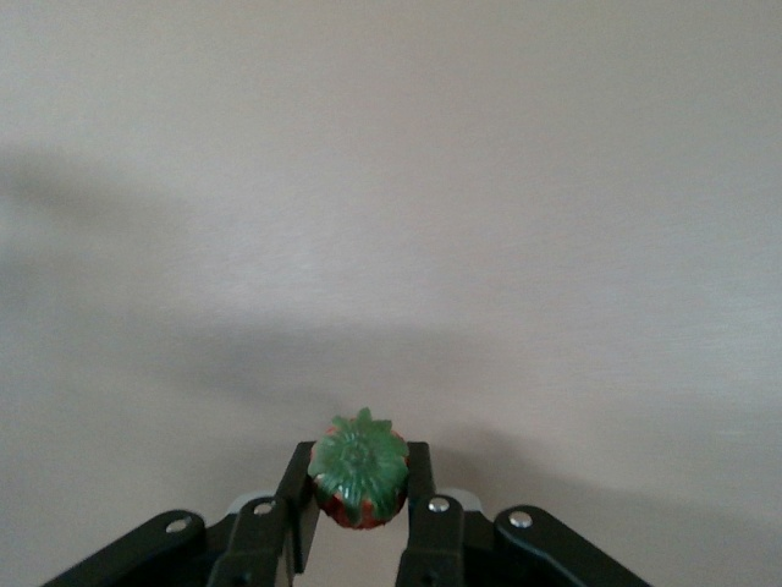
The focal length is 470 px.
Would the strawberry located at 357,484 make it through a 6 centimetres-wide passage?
yes

